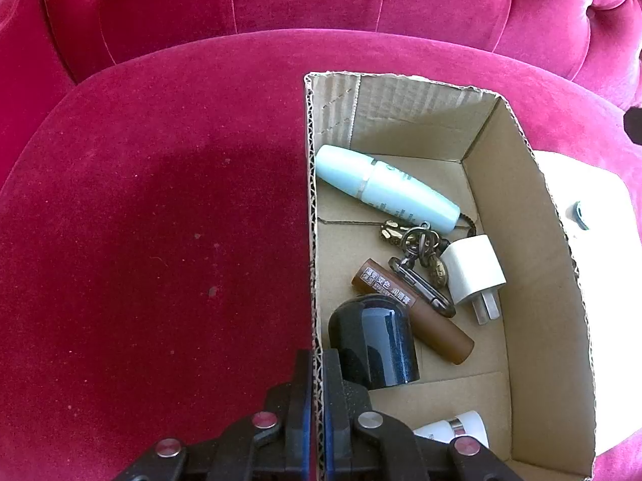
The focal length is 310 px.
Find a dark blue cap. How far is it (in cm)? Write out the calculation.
Pixel: (375, 344)
Edge pixels: (363, 295), (380, 388)
Apparent span = sqrt((380 - 363)**2 + (388 - 295)**2) = 95 px
Real span ~ 4.1 cm
Distance = focal length * real span / apparent span = 310 * 4.1 / 95 = 13.4 cm
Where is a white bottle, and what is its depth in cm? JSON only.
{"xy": [455, 427], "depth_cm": 12.8}
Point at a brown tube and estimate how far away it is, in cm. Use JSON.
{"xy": [420, 319], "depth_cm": 15.1}
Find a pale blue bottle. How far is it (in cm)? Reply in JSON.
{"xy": [385, 185], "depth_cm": 16.8}
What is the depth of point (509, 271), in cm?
15.8
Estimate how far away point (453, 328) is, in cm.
14.9
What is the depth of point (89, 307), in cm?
16.4
